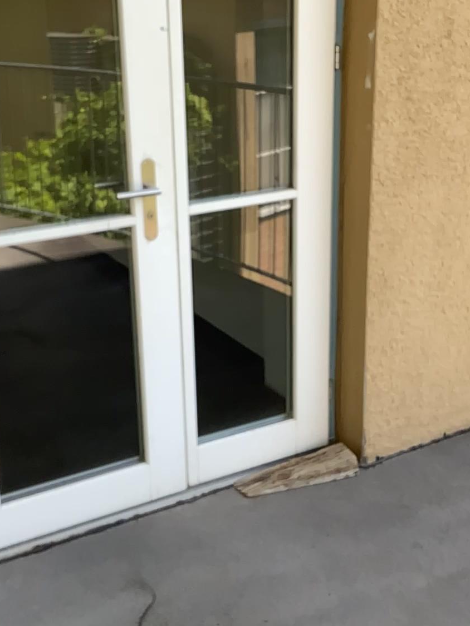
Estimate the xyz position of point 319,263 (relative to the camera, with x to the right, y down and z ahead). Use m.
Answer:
(0.26, -0.15, 2.80)

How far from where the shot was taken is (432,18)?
2559 mm

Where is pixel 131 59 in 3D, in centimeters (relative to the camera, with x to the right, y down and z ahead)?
(-27, -67, 232)

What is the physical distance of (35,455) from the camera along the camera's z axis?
2.61m

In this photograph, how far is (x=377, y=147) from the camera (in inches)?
103

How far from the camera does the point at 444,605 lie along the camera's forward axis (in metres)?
2.31

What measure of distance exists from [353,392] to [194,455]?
553 mm

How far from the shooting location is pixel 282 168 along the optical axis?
2735mm

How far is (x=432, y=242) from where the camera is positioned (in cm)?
283

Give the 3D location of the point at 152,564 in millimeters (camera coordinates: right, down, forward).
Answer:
(-228, 692, 2498)

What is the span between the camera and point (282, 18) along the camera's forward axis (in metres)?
2.57

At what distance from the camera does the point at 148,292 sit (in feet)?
8.40

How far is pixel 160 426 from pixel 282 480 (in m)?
0.46

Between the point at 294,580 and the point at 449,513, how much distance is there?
55 centimetres

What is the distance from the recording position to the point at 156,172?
2.46m

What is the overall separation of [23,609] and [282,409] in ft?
3.51
